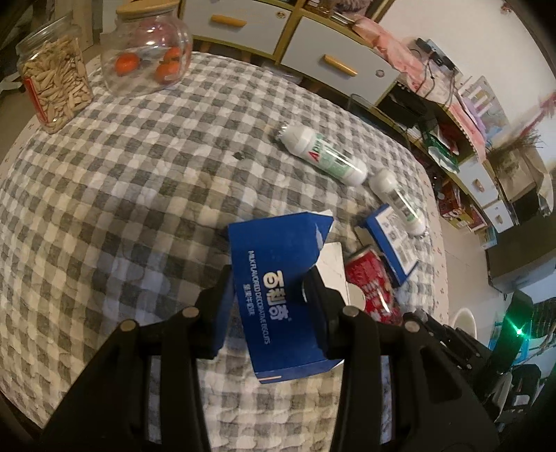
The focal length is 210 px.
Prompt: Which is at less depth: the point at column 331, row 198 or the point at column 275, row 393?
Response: the point at column 275, row 393

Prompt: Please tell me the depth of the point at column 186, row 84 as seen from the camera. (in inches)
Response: 9.4 in

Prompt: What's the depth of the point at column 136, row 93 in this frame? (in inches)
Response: 8.3 in

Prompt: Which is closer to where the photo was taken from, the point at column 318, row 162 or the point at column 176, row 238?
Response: the point at column 176, row 238

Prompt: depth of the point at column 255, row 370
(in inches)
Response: 3.6 in

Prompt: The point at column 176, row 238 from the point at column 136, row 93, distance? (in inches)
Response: 8.5 in

